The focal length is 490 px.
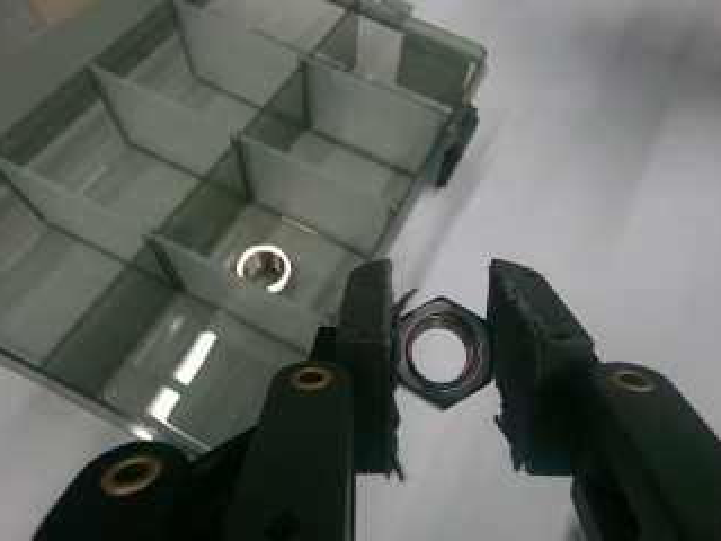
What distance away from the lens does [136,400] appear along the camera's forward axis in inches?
6.93

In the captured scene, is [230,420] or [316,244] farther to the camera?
[316,244]

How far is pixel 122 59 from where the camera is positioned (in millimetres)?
205

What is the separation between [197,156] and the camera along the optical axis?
0.210 m

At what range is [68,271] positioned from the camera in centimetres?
19.7

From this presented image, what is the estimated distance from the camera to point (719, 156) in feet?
0.834

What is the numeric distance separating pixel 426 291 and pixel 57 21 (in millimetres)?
232

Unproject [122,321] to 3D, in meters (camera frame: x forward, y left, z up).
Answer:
(0.166, 0.077, -0.017)

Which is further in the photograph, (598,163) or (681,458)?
(598,163)

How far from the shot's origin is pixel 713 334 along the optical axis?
20.4 cm

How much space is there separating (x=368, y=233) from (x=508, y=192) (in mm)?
81

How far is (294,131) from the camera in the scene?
224 mm

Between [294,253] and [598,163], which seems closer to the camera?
[294,253]

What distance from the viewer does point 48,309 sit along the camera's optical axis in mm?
190

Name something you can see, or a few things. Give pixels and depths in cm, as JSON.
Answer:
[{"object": "hex nut", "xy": [440, 359], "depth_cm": 19.1}, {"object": "box", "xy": [264, 267], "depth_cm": 20.1}]

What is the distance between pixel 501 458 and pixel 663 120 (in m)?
0.214

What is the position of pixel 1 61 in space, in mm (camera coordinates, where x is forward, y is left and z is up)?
(243, 169, 98)

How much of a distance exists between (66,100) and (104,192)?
1.56 inches
